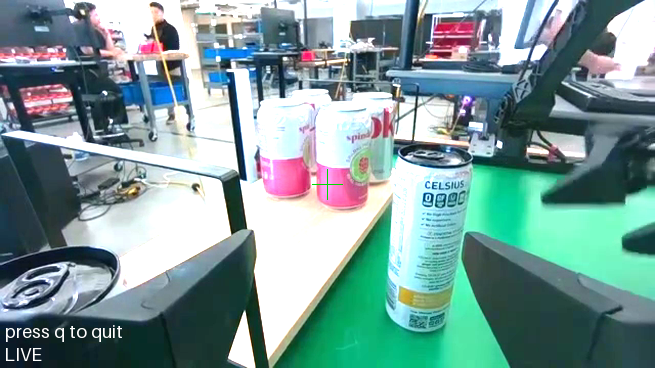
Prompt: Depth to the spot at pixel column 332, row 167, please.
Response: Approx. 0.385 meters

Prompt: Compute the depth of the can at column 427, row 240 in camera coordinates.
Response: Approx. 0.243 meters

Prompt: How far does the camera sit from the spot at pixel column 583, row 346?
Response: Approx. 0.064 meters

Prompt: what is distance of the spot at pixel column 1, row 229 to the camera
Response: Approx. 1.559 meters

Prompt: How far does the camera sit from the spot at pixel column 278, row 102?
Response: Approx. 0.407 meters

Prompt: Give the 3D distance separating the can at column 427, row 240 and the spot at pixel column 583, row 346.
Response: Approx. 0.180 meters

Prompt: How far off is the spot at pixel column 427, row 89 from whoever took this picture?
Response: Approx. 0.925 meters

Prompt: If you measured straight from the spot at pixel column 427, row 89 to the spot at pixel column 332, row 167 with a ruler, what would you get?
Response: Approx. 0.653 meters

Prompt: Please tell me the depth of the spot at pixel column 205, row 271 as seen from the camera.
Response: Approx. 0.073 meters

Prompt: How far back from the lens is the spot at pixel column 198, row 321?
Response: Approx. 0.067 meters

